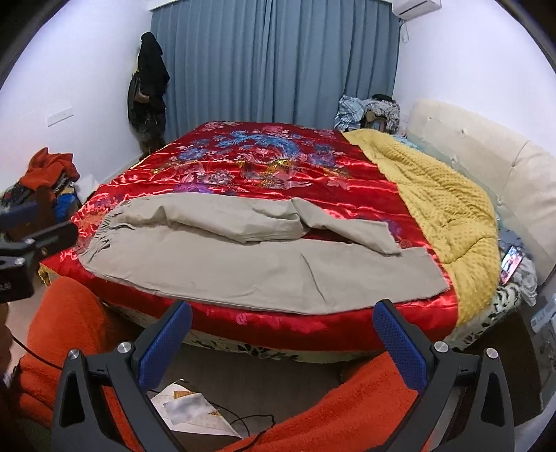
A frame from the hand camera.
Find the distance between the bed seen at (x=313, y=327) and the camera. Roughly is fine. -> 35 centimeters
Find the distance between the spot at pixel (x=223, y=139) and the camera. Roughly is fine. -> 121 centimeters
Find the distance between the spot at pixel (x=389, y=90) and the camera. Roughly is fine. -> 198 centimeters
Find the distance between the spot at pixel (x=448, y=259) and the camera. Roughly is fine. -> 47 centimeters
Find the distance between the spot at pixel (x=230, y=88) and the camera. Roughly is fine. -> 207 centimeters
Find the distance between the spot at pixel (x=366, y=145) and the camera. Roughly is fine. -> 130 centimeters
